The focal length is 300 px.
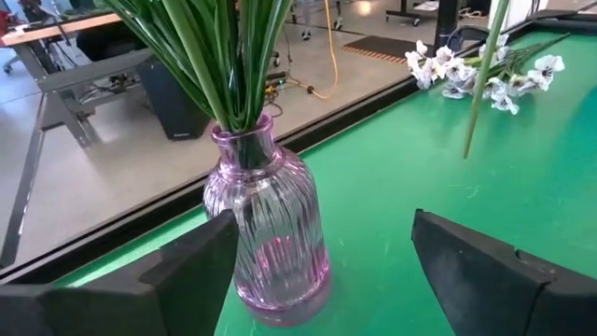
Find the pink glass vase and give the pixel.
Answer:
(269, 224)

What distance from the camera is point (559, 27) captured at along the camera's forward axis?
1.724 feet

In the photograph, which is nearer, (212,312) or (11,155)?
(212,312)

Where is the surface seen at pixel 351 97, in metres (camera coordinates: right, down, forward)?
(0.394, -0.576, 2.378)

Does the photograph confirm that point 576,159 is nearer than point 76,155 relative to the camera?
Yes

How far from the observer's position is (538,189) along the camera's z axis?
24.8cm

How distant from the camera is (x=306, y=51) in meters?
3.496

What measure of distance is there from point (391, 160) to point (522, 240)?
131 millimetres

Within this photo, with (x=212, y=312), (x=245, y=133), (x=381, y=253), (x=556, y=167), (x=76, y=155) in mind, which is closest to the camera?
(x=212, y=312)

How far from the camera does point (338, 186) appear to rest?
28.9 centimetres

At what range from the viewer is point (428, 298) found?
0.620ft

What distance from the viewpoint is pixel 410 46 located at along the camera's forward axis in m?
3.113

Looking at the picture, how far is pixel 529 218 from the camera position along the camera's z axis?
0.742 ft

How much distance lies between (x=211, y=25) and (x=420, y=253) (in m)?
0.108

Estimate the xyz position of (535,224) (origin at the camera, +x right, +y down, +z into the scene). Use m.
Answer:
(0.174, 0.040, 0.221)

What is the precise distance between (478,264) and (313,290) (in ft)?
0.415

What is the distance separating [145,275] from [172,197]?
0.800 ft

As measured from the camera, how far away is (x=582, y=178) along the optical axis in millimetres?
250
